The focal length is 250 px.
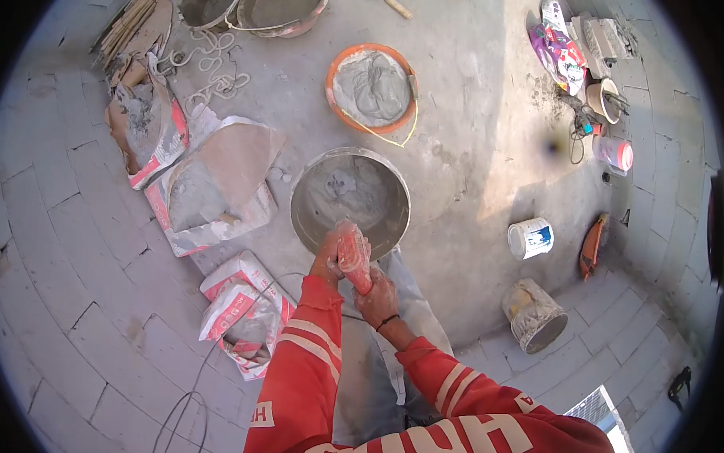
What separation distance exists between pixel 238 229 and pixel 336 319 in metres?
0.669

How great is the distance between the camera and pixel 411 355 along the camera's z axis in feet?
1.306

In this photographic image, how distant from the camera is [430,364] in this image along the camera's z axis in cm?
37.4

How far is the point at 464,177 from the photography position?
96.4 centimetres

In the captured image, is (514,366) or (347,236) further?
(514,366)

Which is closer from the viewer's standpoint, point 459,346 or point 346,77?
point 346,77

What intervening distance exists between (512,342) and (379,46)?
5.599ft

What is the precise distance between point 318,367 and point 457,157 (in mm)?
908

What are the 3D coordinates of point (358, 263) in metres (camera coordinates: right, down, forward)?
(-0.006, 0.068, 0.451)

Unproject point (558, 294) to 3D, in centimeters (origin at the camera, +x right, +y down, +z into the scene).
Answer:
(129.6, 43.2, 117.2)

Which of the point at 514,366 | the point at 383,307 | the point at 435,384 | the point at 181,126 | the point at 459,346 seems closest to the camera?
the point at 435,384

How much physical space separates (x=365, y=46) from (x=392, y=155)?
42.6cm

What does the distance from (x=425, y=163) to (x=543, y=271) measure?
1034 millimetres

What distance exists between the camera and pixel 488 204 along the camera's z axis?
1027 mm

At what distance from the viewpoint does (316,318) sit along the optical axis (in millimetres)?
389

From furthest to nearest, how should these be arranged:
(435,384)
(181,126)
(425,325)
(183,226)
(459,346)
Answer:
(459,346) > (183,226) > (181,126) > (425,325) > (435,384)

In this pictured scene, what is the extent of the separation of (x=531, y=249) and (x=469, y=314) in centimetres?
57.0

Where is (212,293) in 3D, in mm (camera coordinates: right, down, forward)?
(-710, 317, 978)

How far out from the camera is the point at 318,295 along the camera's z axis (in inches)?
16.33

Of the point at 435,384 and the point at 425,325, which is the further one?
the point at 425,325

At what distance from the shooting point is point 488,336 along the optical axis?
1366 millimetres

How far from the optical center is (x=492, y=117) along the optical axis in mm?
853

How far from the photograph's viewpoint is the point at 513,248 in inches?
41.87
